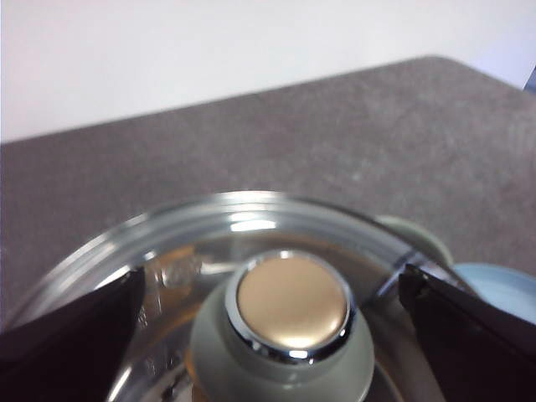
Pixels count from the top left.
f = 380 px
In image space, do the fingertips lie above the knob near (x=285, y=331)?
Yes.
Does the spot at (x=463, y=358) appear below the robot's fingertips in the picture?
Yes.
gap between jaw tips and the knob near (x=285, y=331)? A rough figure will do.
2 cm.
